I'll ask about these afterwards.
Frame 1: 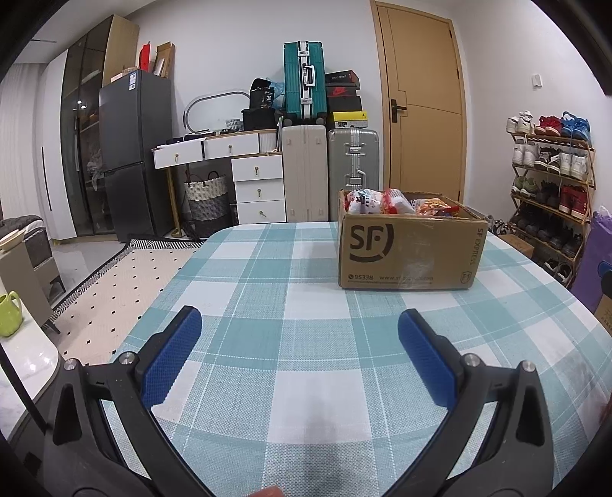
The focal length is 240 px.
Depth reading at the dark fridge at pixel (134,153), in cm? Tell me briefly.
Somewhere near 166cm.

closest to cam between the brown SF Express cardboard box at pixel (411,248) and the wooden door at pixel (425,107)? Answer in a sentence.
The brown SF Express cardboard box is in front.

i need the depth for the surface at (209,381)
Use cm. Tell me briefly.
Estimated at 20cm.

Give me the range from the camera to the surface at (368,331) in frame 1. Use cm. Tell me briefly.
27cm.

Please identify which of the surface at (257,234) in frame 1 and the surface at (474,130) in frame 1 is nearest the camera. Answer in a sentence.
Pretty sure it's the surface at (257,234) in frame 1.

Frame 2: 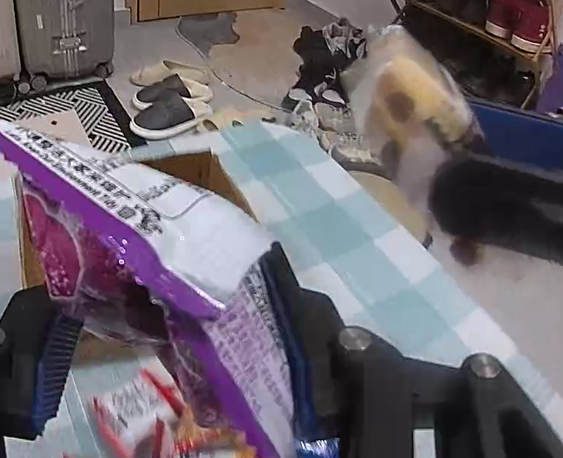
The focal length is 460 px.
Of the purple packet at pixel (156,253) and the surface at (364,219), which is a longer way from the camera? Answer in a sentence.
It's the surface at (364,219).

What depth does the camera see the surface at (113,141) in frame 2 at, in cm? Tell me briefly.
159cm.

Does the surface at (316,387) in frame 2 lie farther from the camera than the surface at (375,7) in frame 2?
no

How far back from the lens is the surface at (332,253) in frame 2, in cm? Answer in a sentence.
The depth is 65cm.

